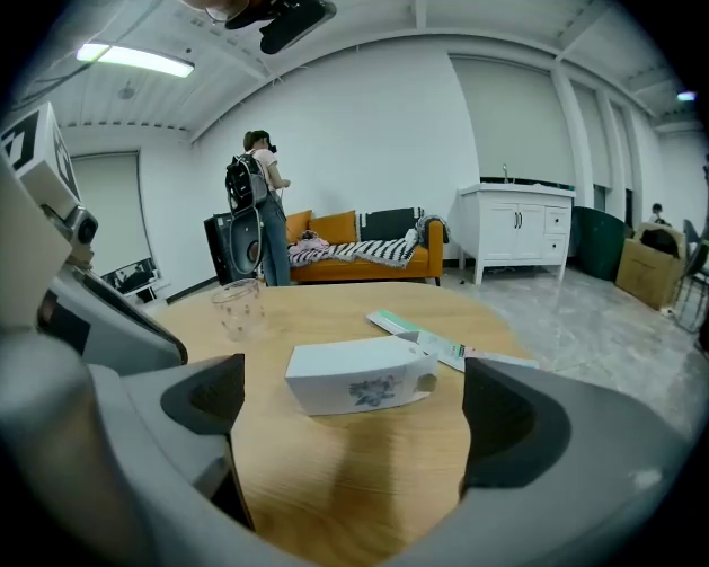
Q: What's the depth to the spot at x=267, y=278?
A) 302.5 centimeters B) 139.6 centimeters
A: B
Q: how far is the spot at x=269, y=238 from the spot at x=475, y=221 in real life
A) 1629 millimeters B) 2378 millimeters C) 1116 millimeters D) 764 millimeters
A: A
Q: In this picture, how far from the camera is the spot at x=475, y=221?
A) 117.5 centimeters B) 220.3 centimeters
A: A
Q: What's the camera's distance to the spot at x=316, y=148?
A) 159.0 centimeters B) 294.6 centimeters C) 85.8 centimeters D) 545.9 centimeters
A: A
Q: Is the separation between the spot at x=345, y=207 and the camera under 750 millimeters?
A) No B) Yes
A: A
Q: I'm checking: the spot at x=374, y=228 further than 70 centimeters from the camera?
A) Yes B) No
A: A
